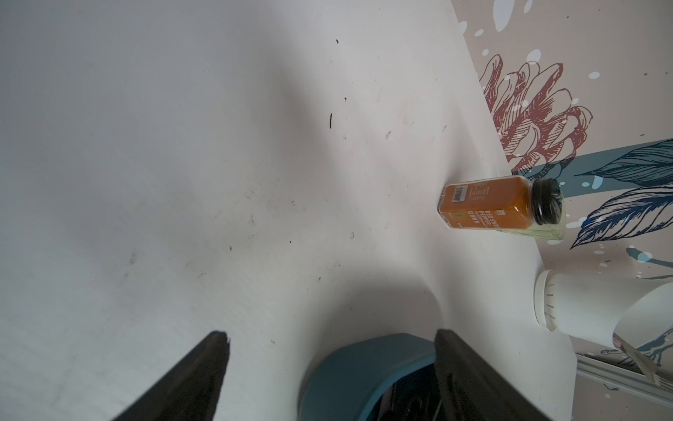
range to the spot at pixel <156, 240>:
13.3 cm
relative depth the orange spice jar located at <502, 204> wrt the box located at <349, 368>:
8.0 cm
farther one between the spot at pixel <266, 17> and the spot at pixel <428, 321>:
The spot at pixel <428, 321>
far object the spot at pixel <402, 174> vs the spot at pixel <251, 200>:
The spot at pixel <402, 174>
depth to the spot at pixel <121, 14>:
13.0 cm
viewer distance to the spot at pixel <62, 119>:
11.5 cm
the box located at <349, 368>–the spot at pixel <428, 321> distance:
15.4 cm
